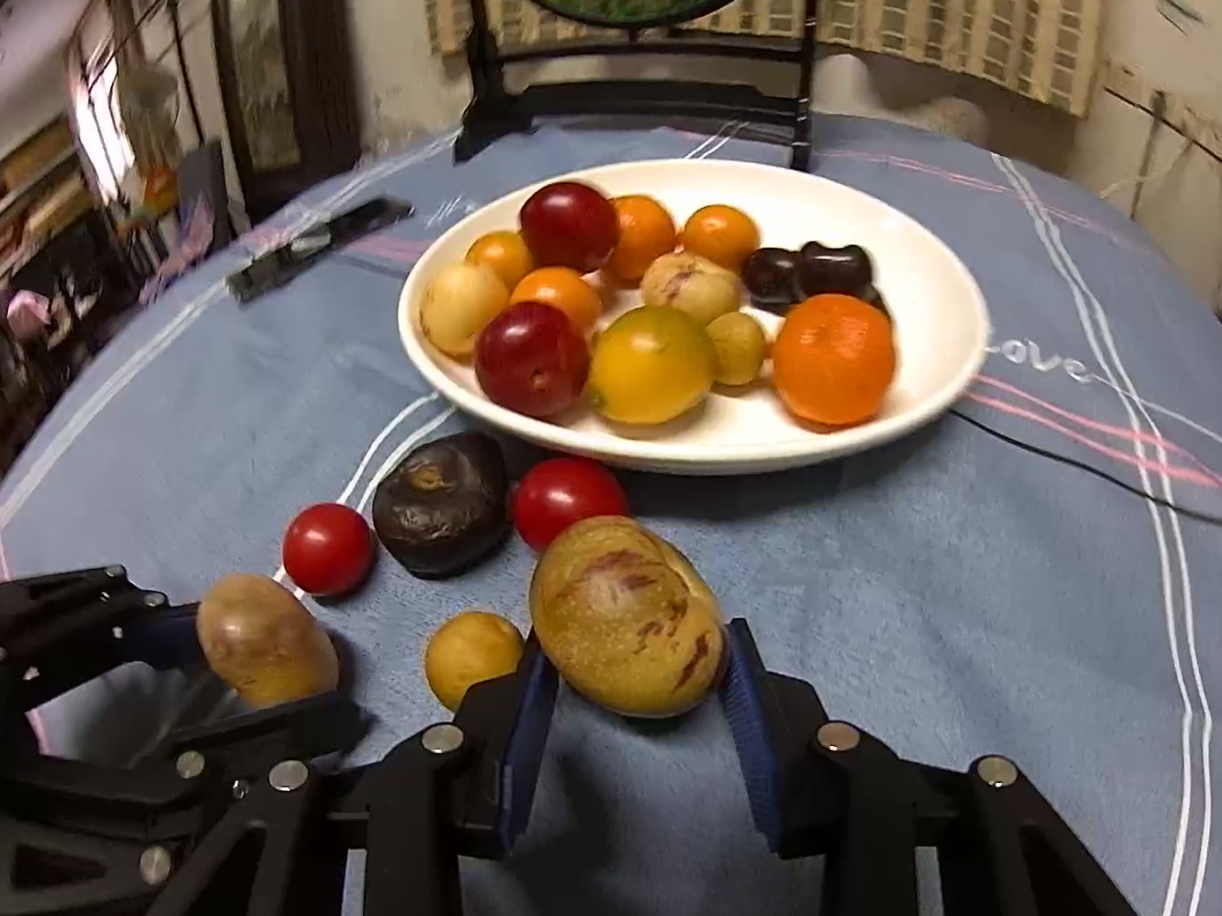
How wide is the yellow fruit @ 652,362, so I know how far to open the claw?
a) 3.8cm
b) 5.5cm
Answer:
a
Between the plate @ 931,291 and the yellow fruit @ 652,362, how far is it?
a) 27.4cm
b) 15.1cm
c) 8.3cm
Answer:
b
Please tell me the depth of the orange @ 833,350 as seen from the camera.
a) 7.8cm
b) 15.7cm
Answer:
b
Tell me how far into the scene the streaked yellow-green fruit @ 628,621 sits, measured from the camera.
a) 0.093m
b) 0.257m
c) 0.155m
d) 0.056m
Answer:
a
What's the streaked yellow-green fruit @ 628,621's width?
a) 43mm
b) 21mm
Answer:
a
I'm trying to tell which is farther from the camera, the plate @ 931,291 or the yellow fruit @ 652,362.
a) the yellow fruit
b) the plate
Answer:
b
